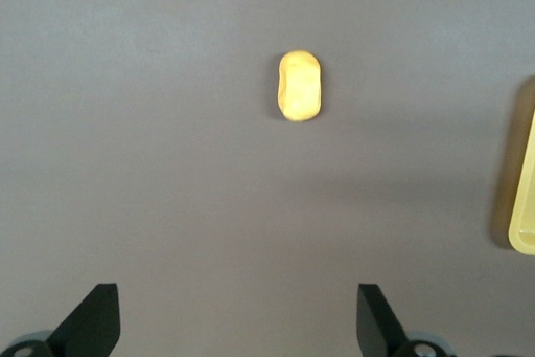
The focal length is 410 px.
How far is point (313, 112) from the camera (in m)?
0.54
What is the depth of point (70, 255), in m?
0.63
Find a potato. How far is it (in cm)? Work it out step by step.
Position in the image: (299, 86)
Opposite edges: (299, 50), (299, 121)
Size in the image = 121 − 50 = 71 px
Physical size ≈ 9.3 cm
Depth = focal length × physical size ÷ size in the image = 410 × 9.3 ÷ 71 = 53.7 cm
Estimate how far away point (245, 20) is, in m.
0.55
